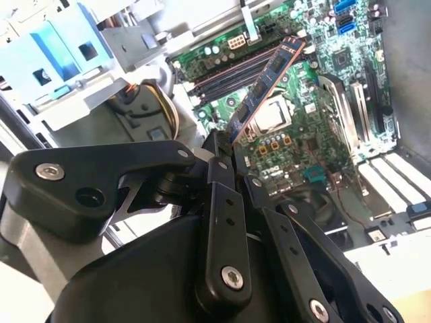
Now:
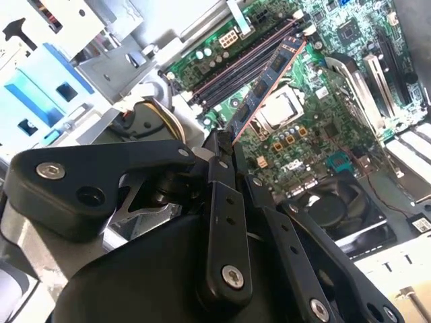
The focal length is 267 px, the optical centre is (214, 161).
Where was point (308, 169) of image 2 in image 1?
[286, 176]
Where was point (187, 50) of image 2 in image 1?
[197, 45]
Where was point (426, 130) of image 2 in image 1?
[393, 160]
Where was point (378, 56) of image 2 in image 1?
[363, 85]
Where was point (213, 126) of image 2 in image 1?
[207, 120]
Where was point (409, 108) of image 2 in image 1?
[382, 136]
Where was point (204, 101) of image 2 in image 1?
[203, 95]
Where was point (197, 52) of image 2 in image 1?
[206, 48]
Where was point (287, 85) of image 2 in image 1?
[281, 94]
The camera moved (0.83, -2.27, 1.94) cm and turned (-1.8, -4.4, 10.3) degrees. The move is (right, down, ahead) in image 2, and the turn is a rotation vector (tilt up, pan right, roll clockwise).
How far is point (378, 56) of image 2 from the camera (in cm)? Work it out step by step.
In image 1: (363, 85)
Lens distortion: small
Without the rotation = (363, 85) rotated by (1.8, 4.4, -10.3) degrees = (375, 43)
Shift in y = 43 − 56 = -13 px
Pixels from centre = 43 − 161 = -118 px
Depth = (focal length × move down − pixels from centre × move ahead) / shift = (267 × (-2.27) − (-118) × 1.94) / (-13) = (-606.09 − (-228.92)) / (-13) = -377.17 / (-13) = 29.0 cm
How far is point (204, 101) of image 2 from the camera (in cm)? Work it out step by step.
In image 1: (203, 95)
Lens distortion: small
Without the rotation = (203, 95) rotated by (1.8, 4.4, -10.3) degrees = (211, 87)
Shift in y = 87 − 101 = -14 px
Pixels from centre = 87 − 161 = -74 px
Depth = (focal length × move down − pixels from centre × move ahead) / shift = (267 × (-2.27) − (-74) × 1.94) / (-14) = (-606.09 − (-143.56)) / (-14) = -462.53 / (-14) = 33.0 cm
